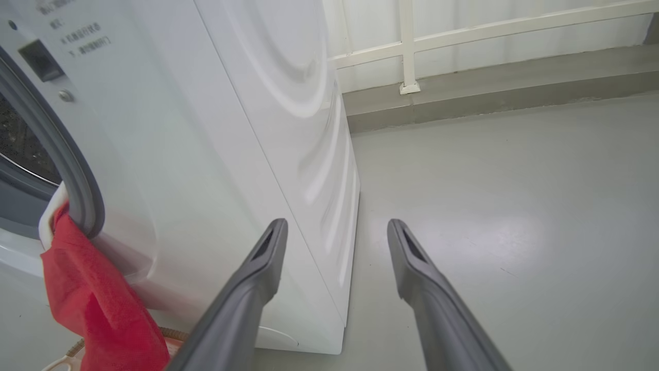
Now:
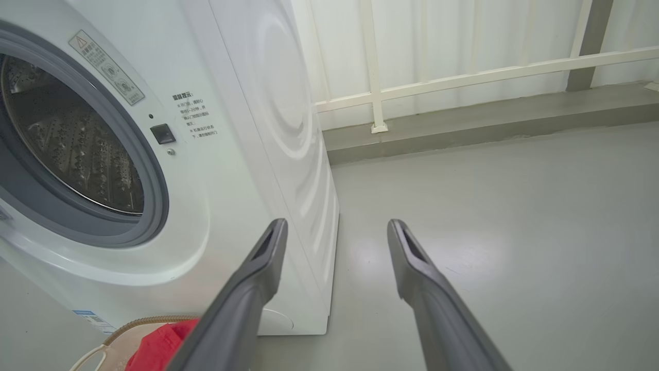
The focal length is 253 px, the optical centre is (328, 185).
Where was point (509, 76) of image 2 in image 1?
[579, 20]
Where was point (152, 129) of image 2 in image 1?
[22, 51]
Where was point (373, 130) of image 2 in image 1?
[402, 90]
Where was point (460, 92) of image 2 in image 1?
[511, 43]
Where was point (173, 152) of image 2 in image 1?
[69, 97]
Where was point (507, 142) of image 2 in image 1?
[572, 106]
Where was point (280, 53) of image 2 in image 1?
out of view
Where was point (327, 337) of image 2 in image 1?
[343, 355]
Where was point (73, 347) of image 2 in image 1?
[59, 337]
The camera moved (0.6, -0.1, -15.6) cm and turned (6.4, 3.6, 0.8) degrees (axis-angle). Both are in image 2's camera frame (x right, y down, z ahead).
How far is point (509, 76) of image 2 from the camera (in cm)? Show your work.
Same point in image 1: (579, 20)
Lens distortion: too large to triangulate
Depth by eye ≈ 104.6 cm
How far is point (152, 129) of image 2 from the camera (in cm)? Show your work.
Same point in image 1: (22, 51)
Lens distortion: too large to triangulate
Depth by eye ≈ 29.9 cm
